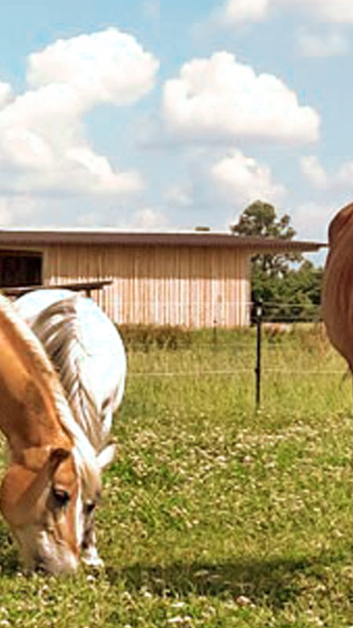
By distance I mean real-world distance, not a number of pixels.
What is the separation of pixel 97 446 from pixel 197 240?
29.9m

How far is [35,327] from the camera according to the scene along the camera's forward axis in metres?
9.66

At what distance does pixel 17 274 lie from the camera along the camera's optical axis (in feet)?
132

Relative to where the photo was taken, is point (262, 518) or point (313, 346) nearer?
point (262, 518)

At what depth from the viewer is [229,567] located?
335 inches

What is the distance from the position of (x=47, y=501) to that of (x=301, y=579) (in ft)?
5.93

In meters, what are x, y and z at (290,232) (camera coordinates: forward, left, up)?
(72.92, -6.90, 4.93)

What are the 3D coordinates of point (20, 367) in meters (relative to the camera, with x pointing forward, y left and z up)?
(8.40, 1.08, -0.38)

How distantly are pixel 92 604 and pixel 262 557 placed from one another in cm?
227

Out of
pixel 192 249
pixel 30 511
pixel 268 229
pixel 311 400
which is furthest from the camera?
pixel 268 229

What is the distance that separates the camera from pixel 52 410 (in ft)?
27.0

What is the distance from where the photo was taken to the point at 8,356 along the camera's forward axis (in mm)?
8437

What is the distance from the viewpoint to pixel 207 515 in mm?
10171

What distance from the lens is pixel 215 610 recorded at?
6570 millimetres

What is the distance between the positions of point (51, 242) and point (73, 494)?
2964cm

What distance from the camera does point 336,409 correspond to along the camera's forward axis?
17.3 m

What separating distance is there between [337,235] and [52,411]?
348cm

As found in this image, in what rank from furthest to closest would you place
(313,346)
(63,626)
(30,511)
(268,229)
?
1. (268,229)
2. (313,346)
3. (30,511)
4. (63,626)

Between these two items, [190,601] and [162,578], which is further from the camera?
[162,578]

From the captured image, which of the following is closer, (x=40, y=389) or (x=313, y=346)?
(x=40, y=389)

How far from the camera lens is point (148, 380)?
18768 mm

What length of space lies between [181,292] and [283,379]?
20348 millimetres

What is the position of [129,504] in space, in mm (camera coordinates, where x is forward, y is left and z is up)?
(10406, 410, -1655)
